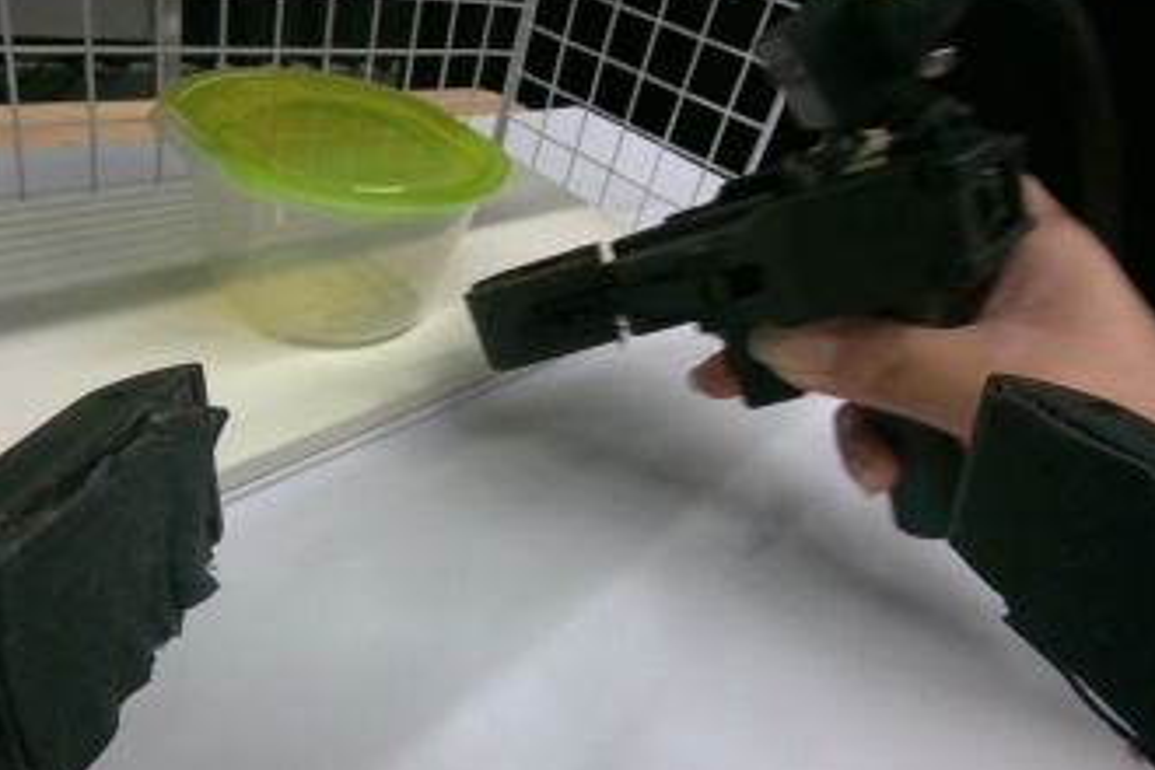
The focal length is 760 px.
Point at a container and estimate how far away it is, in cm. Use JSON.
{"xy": [358, 236], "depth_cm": 21.9}
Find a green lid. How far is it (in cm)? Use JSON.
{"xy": [320, 138], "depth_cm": 25.6}
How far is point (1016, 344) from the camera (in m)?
0.165
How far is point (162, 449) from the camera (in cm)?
6.8
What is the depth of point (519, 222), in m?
0.372
